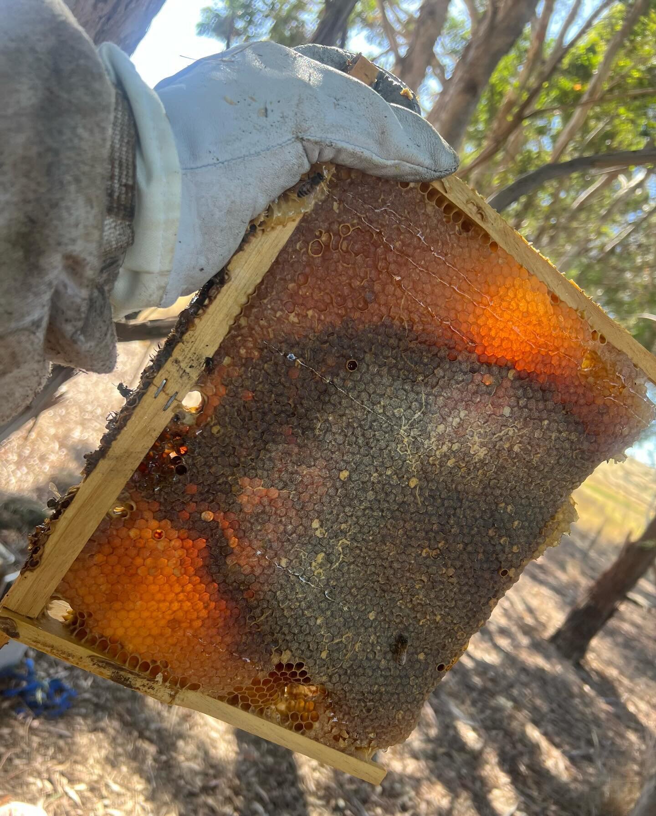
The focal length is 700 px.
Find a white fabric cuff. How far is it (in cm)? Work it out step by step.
Position in the image: (149, 192)
Endpoints: (117, 47), (152, 304)
Size in pixels = √((152 - 117)² + (304 - 47)²) = 259 px
Real size ≈ 11.7 cm
Distance = focal length · real size / size in pixels = 700 · 11.7 / 259 = 31.6 cm
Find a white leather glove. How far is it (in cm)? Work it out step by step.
Position in the image: (249, 155)
Endpoints: (137, 209), (377, 94)
Size in pixels = √((377 - 137)² + (209 - 94)²) = 266 px
Real size ≈ 13.3 cm
Distance = focal length · real size / size in pixels = 700 · 13.3 / 266 = 35.0 cm
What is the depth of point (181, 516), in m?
0.43
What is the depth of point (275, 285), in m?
0.41
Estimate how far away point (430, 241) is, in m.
0.44
